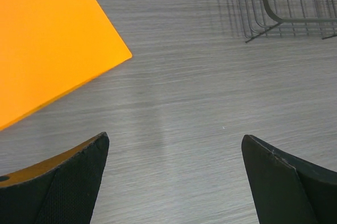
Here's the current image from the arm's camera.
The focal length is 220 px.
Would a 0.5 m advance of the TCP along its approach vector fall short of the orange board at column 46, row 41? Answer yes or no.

No

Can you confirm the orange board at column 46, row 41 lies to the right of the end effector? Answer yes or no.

No

